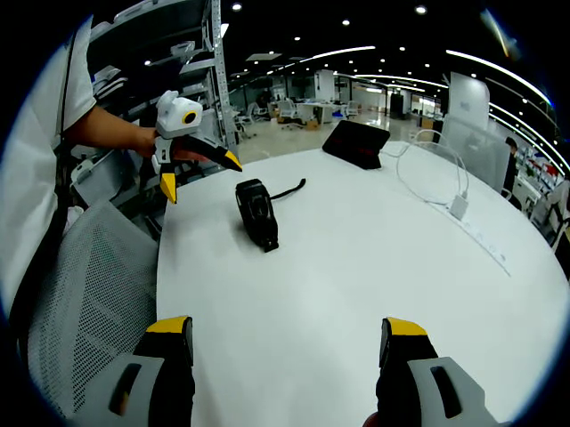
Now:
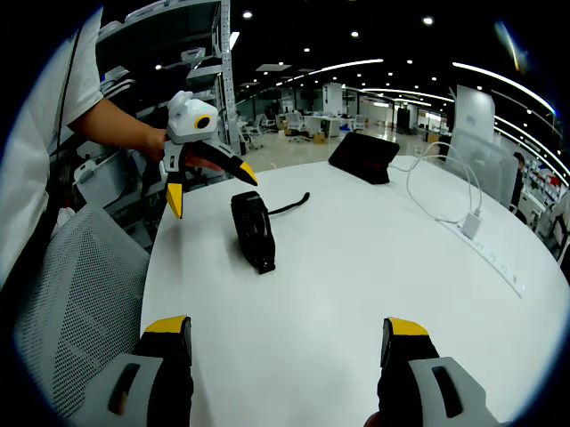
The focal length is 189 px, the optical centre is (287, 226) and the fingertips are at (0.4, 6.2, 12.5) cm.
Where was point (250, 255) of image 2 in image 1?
[255, 236]
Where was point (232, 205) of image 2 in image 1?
[236, 193]
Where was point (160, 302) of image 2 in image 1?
[173, 287]
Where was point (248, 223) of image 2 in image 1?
[254, 207]
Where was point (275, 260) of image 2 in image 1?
[278, 239]
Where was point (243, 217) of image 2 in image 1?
[248, 202]
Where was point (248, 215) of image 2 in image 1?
[252, 200]
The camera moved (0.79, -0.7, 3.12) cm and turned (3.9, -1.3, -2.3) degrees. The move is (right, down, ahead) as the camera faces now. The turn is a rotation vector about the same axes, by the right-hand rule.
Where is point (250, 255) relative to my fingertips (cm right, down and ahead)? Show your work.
Same point in image 1: (255, 236)
Lens distortion: too large to triangulate
Estimated depth ≈ 25.4 cm
Right of the camera = (x - centre x) · depth / focal length = (250 - 287) · 25.4 / 189 = -5.0 cm
Down from the camera = (y - centre y) · depth / focal length = (255 - 226) · 25.4 / 189 = 3.9 cm
Offset = (right, down, depth) - fingertips = (-5.0, 3.9, 25.4) - (0.4, 6.2, 12.5) = (-5.4, -2.3, 12.9) cm
Would closing now pinch that exact spot? no
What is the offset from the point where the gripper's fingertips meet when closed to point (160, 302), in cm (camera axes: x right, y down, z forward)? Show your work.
Same point in image 1: (173, 287)
Lens distortion: too large to triangulate
Estimated depth ≈ 20.4 cm
Right of the camera ≈ -17.6 cm
Down from the camera ≈ 10.5 cm
Offset = (right, down, depth) - fingertips = (-17.6, 10.5, 20.4) - (0.4, 6.2, 12.5) = (-18.0, 4.3, 7.9) cm
Would closing now pinch that exact spot? no
